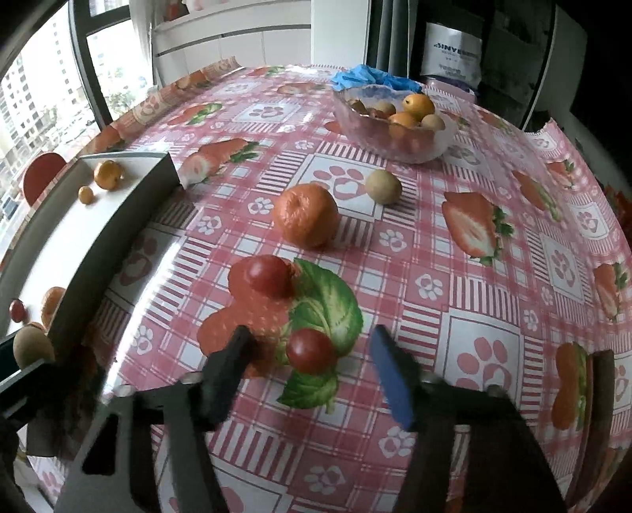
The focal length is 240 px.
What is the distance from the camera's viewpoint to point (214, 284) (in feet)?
0.462

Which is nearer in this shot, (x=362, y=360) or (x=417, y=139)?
(x=362, y=360)

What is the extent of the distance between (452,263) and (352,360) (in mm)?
97

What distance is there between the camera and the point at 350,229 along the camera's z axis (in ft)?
0.531

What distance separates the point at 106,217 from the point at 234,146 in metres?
0.152

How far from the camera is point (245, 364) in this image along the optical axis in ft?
0.322

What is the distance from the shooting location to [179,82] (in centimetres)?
32.0

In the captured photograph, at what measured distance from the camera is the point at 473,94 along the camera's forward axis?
742mm

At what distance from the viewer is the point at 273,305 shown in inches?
5.29

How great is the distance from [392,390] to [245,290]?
9.7 centimetres

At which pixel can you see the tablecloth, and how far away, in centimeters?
[494,276], 14.1 centimeters

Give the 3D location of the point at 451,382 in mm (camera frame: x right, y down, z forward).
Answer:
(79, 63, 108)

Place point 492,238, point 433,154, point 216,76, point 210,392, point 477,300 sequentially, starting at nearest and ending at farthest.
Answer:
point 210,392, point 477,300, point 492,238, point 433,154, point 216,76

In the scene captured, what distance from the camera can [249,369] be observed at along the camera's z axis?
0.380 ft

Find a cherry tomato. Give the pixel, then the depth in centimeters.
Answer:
(310, 350), 10.5 centimeters

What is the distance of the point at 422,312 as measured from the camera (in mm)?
130

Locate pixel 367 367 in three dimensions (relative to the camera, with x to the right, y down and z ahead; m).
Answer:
(0.030, 0.050, 0.116)

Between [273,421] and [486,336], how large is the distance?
0.441 ft

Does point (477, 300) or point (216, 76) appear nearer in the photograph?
point (477, 300)
